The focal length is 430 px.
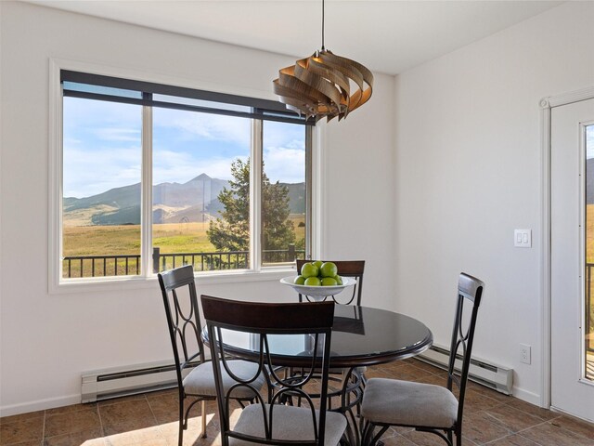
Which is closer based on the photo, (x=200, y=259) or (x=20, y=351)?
(x=20, y=351)

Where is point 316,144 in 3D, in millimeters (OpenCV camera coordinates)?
(173, -711, 3902)

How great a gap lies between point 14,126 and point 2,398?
5.63ft

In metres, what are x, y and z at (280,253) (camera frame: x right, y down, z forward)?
(-0.14, 0.26, 3.78)

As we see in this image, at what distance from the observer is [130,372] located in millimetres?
3047

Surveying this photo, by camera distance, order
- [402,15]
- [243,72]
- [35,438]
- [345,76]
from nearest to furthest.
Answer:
[345,76], [35,438], [402,15], [243,72]

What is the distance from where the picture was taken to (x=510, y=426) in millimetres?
2623

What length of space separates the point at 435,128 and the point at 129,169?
2.58 meters

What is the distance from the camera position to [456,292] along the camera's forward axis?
11.9ft

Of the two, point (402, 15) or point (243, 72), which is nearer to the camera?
point (402, 15)

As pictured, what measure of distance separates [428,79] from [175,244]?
2.62 m

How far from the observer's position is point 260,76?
3.58 meters

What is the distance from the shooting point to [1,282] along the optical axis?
2711 millimetres

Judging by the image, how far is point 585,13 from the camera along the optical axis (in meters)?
2.67

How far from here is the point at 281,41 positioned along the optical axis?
3.39 m

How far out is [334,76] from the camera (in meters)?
1.81

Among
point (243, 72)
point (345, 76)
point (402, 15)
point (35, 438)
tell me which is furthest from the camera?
point (243, 72)

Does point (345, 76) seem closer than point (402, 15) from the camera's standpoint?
Yes

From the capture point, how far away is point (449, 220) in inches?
144

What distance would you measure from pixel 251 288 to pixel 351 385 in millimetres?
1531

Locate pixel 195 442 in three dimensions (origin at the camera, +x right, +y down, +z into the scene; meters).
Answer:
(-0.57, 1.22, 2.39)

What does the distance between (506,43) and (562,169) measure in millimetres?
1061

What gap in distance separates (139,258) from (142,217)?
0.31 m
